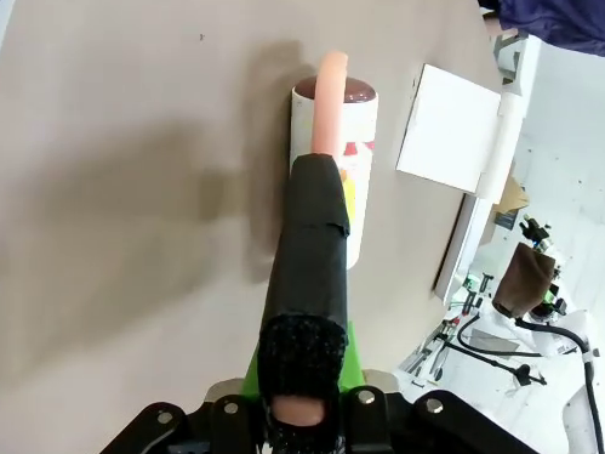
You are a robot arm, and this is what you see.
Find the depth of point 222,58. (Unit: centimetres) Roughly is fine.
Around 17 centimetres.
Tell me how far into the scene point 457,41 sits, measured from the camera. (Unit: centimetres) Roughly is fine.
About 45 centimetres from the camera.
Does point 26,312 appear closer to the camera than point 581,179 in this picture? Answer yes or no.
Yes
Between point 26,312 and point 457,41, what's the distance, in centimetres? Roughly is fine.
That's roughly 48 centimetres.
